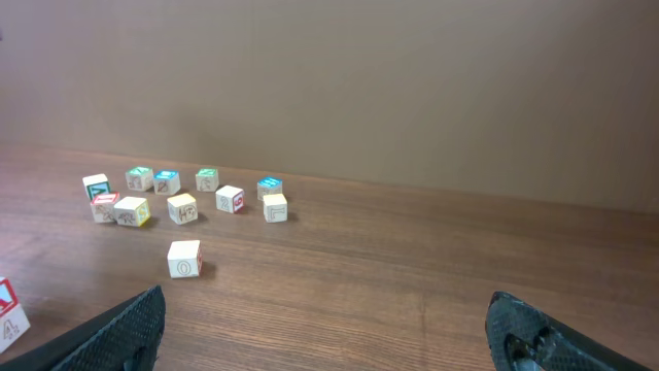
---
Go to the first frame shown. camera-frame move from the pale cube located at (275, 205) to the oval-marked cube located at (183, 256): 3 inches left, 2 inches down and 5 inches back
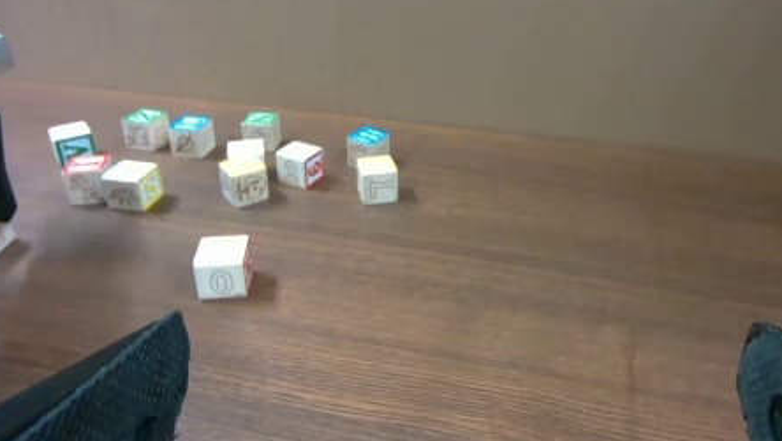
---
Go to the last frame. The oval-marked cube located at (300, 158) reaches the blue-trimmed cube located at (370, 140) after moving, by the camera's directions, 2 inches right, 1 inch up and 1 inch forward.
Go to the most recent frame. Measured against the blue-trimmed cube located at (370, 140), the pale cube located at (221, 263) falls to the left in the image.
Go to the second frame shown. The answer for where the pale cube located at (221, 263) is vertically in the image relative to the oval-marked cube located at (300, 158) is down.
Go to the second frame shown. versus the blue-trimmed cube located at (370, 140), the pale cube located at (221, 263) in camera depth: closer
